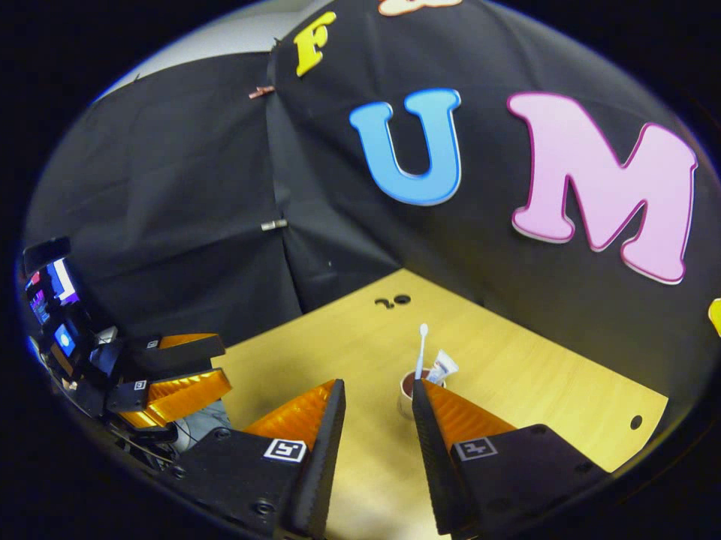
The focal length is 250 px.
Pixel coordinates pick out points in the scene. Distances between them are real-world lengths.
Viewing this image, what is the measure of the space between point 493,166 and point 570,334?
0.45 metres

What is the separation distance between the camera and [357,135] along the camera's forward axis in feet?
1.75

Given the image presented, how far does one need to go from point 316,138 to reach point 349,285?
2.208 feet

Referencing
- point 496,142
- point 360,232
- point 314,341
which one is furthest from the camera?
point 360,232

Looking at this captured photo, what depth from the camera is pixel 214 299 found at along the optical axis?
932 mm

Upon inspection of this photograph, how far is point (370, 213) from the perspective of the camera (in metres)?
0.75

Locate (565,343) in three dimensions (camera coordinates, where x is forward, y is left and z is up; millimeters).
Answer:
(403, -498, -200)

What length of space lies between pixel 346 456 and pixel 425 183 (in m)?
0.66

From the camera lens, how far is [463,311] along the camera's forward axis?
643 mm

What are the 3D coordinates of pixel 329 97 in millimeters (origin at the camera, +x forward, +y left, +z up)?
(509, 98, 549)

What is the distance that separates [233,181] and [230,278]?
464mm

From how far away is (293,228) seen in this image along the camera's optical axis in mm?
978

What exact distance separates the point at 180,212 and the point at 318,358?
30.75 inches

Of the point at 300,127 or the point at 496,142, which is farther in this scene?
the point at 300,127

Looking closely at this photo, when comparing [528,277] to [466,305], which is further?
[466,305]

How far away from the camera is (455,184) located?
1.436 ft

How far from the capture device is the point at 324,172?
2.535 feet

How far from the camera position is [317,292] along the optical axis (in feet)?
3.63

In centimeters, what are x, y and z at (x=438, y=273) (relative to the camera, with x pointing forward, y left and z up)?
(71.7, -23.9, -1.1)

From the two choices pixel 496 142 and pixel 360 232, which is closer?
pixel 496 142

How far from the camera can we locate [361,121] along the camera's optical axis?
0.49 meters

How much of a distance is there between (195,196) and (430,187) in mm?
818

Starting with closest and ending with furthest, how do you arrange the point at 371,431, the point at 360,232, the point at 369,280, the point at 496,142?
the point at 496,142, the point at 371,431, the point at 360,232, the point at 369,280
